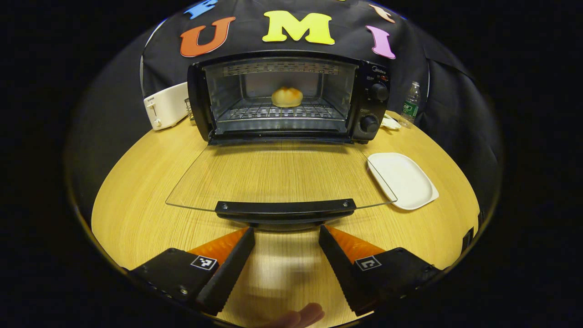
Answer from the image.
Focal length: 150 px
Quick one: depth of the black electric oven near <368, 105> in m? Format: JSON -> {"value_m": 0.188}
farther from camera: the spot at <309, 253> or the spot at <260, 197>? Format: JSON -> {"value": "spot at <260, 197>"}
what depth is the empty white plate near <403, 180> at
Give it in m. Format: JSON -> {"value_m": 0.184}
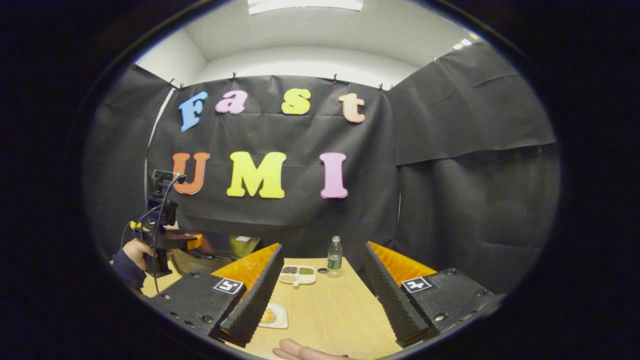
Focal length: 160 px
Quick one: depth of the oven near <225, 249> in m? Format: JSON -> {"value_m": 0.427}
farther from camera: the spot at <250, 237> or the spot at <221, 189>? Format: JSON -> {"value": "spot at <221, 189>"}
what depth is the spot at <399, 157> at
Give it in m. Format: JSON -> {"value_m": 0.971}
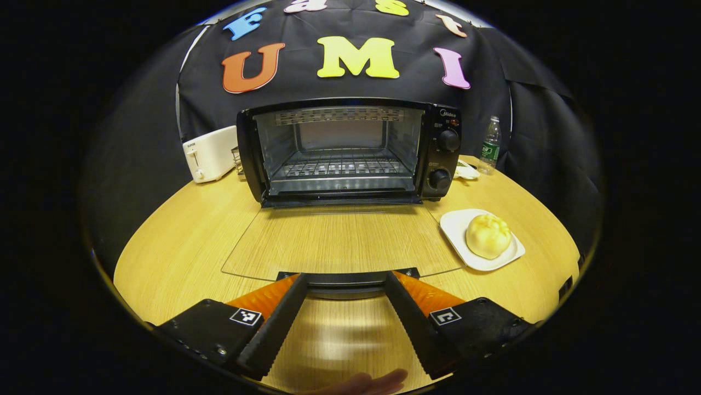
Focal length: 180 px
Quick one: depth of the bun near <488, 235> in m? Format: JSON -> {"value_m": 0.164}
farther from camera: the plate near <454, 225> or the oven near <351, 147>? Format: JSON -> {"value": "oven"}
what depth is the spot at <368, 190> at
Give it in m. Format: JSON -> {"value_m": 0.264}
